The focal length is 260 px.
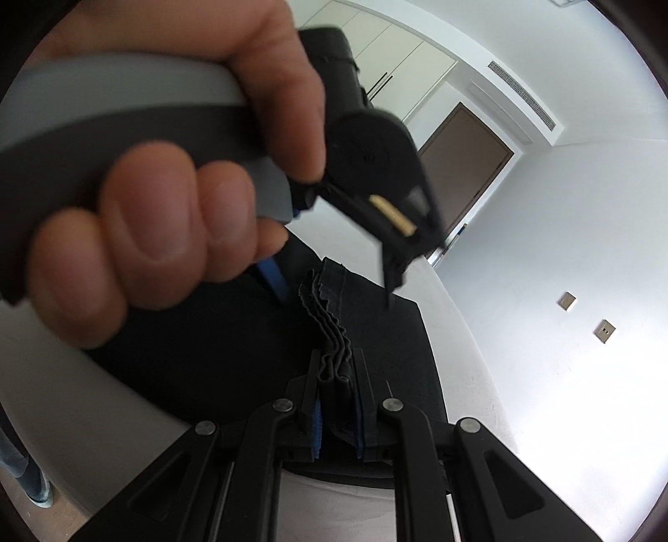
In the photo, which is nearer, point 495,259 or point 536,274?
point 536,274

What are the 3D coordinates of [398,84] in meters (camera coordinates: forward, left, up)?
(2.036, -0.694, 2.154)

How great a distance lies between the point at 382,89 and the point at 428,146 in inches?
34.90

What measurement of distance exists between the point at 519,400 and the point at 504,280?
43.56 inches

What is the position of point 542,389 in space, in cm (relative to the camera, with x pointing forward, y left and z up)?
(95.4, -113.4, -55.1)

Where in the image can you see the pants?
(201, 359)

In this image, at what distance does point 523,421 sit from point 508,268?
136.5cm

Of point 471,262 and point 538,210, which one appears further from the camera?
point 471,262

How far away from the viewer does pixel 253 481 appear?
0.047 m

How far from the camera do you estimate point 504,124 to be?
7.291 ft

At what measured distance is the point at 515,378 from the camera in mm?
1205

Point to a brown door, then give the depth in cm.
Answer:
(468, 167), 260.6 cm

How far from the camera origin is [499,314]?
168.5 cm

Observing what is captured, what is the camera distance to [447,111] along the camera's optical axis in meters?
2.370

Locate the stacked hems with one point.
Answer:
(328, 321)

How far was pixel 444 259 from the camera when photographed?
305.3cm

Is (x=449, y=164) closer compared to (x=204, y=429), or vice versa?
(x=204, y=429)

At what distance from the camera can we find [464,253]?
269.1 cm

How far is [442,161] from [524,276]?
1.753 meters

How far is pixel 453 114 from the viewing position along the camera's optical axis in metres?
2.297
